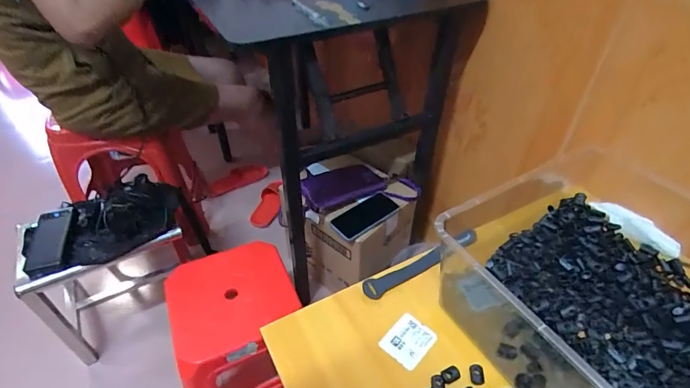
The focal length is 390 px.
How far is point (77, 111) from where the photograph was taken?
924 millimetres

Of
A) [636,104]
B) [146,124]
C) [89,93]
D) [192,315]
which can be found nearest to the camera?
[636,104]

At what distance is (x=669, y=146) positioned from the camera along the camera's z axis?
1.908ft

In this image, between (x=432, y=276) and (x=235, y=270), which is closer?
(x=432, y=276)

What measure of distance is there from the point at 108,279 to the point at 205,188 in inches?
16.78

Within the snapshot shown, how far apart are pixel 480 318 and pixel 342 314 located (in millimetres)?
170

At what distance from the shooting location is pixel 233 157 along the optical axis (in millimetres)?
1572

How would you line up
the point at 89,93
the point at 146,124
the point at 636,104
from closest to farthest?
the point at 636,104, the point at 89,93, the point at 146,124

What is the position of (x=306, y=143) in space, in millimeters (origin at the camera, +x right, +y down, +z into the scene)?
(-136, -180, 1375)

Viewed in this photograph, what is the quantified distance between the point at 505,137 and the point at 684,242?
50.1 cm

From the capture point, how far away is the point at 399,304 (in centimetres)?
51.3

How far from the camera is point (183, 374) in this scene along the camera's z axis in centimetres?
71.3

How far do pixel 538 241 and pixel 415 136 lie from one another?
53.2 centimetres

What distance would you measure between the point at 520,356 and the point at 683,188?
0.382m

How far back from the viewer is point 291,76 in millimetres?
859

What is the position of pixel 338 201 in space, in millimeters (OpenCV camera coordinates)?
(-16, 19, 982)

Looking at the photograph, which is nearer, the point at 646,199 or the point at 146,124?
the point at 646,199

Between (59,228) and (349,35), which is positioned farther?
(59,228)

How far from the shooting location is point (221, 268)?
82.6cm

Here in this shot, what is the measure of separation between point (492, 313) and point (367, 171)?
0.601 metres

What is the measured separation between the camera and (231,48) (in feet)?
4.171

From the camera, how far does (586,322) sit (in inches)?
19.21

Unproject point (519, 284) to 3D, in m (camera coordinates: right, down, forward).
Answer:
(0.233, 0.121, 0.520)
